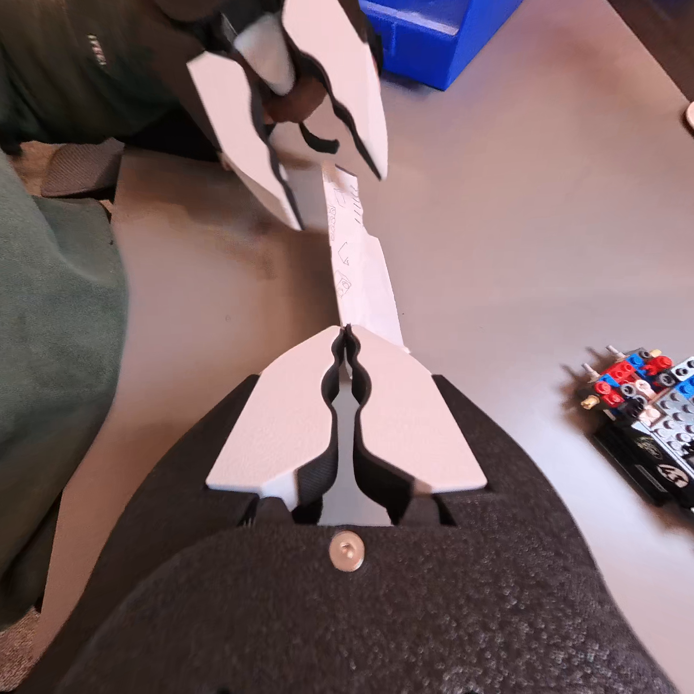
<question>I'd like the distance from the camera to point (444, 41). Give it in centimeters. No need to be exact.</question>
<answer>26 cm</answer>
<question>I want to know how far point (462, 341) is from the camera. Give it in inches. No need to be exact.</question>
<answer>8 in</answer>
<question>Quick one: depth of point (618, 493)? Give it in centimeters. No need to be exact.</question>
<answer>17 cm</answer>
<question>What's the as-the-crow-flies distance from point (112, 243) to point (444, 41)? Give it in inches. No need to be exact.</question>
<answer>13 in</answer>
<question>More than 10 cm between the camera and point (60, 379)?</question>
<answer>Yes</answer>
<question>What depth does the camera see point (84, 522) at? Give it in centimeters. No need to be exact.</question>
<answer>18 cm</answer>
